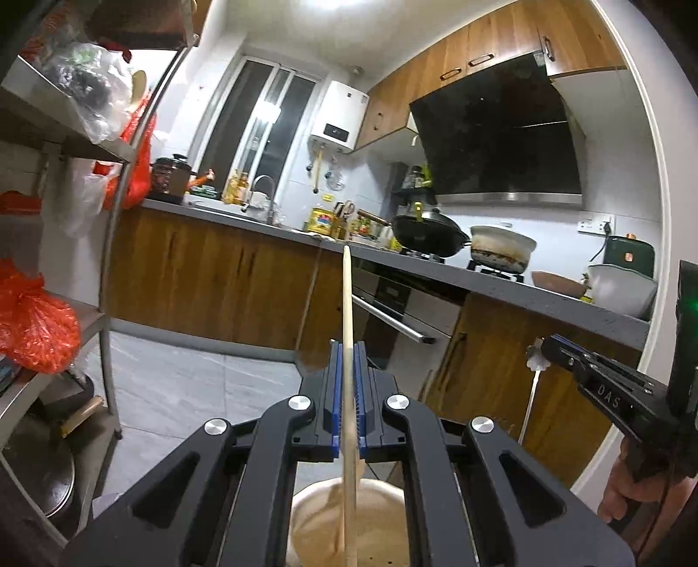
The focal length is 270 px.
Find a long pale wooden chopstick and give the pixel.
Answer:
[346,331]

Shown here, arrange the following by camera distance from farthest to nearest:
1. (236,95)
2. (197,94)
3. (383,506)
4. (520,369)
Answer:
1. (236,95)
2. (197,94)
3. (520,369)
4. (383,506)

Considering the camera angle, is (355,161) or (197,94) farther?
(355,161)

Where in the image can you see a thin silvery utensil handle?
(531, 401)

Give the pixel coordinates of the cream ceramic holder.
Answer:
[384, 519]

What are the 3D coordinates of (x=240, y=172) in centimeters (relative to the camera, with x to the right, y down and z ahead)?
(-81.5, -88.7, 184.2)

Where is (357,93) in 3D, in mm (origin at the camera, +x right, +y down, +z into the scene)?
(92, -1537, 1748)

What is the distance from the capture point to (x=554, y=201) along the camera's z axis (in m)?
0.793

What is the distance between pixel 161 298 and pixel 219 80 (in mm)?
1568

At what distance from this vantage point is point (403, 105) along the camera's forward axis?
1.323 metres

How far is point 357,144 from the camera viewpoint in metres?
1.832

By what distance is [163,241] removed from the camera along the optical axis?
1.164 meters

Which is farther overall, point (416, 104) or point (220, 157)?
point (220, 157)

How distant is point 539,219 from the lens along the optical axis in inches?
35.78

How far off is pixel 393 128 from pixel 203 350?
1729mm

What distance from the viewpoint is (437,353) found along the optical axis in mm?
626

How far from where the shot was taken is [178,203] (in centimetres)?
130.6

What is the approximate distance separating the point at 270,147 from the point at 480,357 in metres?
2.076

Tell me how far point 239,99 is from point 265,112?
0.257 meters

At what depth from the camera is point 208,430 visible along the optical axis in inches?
2.43
